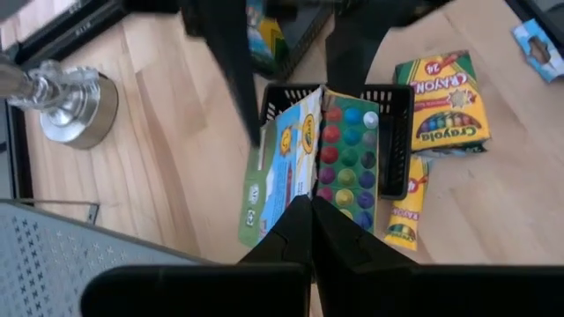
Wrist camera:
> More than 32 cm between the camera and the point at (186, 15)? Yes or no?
No.
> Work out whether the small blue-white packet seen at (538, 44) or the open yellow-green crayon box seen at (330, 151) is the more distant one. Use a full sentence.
Of the small blue-white packet seen at (538, 44) and the open yellow-green crayon box seen at (330, 151), the one sitting further away is the small blue-white packet.
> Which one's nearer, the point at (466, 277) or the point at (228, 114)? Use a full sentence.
Comparing the point at (466, 277) with the point at (228, 114), the nearer to the camera is the point at (466, 277).
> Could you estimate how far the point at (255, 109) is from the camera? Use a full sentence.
In this image, the depth of the point at (255, 109) is roughly 14.9 cm.
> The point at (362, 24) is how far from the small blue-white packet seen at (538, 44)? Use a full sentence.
The distance from the small blue-white packet seen at (538, 44) to the point at (362, 24) is 26.7 cm.
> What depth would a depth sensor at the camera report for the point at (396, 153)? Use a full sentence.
The point at (396, 153) is at a depth of 29.9 cm.
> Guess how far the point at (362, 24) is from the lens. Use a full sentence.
The depth of the point at (362, 24) is 14.6 cm.
